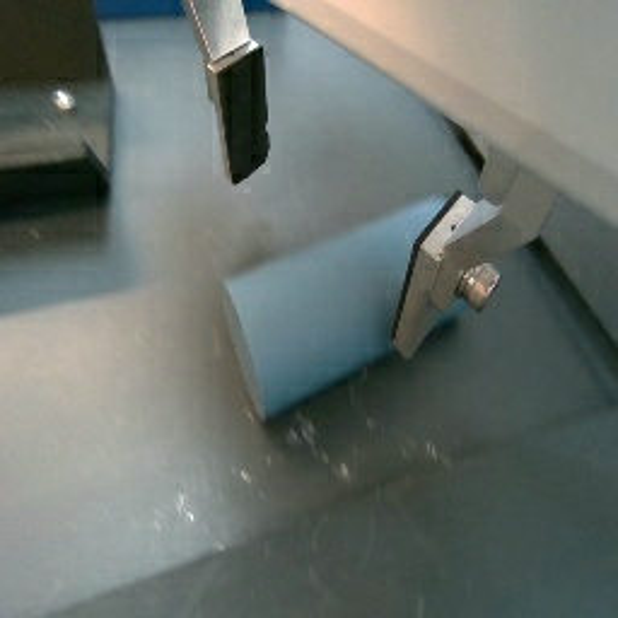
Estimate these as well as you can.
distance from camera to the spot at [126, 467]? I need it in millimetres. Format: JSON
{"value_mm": 127}

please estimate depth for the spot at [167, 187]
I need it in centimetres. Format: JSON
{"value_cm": 19.6}

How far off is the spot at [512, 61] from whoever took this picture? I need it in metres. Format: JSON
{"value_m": 0.061}

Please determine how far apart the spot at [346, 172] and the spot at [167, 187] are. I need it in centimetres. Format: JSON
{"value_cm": 9.7}

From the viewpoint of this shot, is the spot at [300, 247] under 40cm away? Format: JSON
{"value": true}

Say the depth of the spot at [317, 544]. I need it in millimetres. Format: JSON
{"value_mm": 102}

